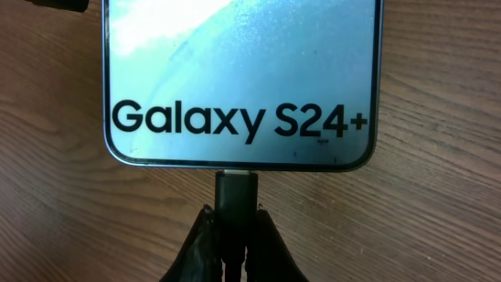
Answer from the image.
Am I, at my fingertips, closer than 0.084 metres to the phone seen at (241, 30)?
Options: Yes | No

Yes

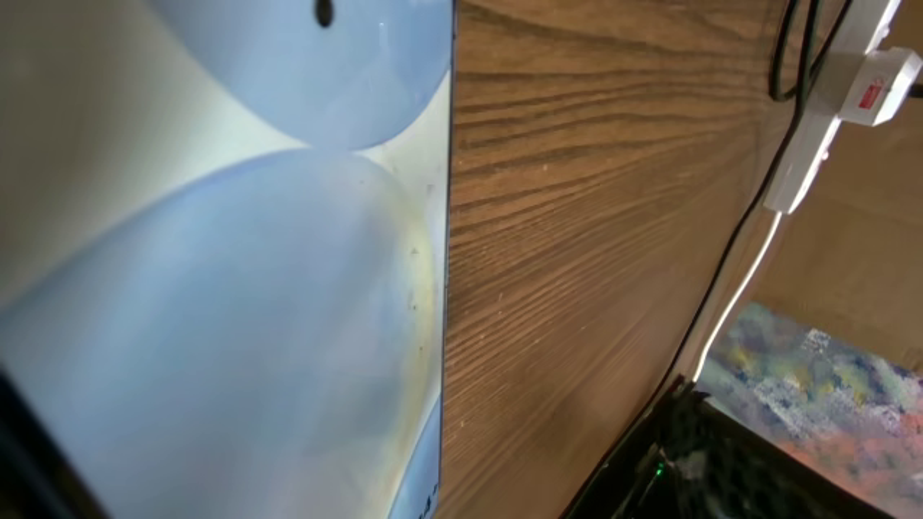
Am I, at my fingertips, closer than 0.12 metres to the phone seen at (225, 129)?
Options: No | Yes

Yes

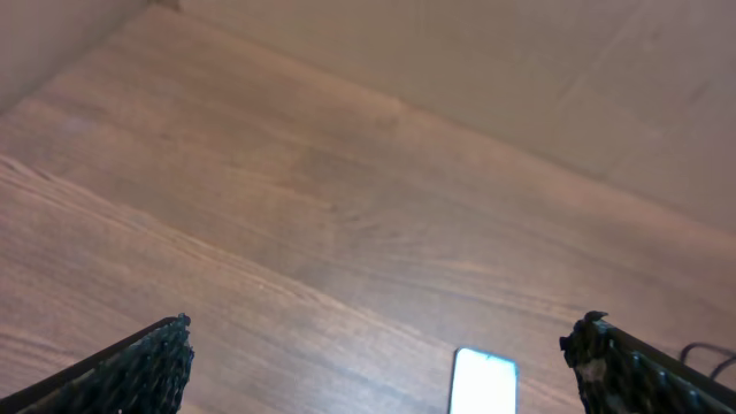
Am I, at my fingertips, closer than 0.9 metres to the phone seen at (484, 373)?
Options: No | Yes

Yes

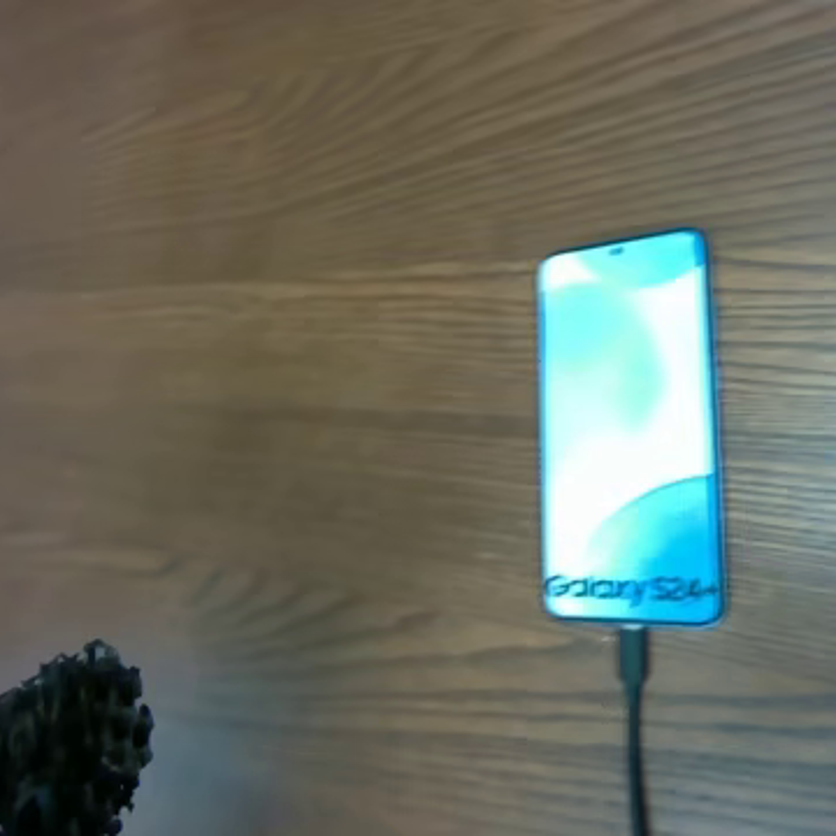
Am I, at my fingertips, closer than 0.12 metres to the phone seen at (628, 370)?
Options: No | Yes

No

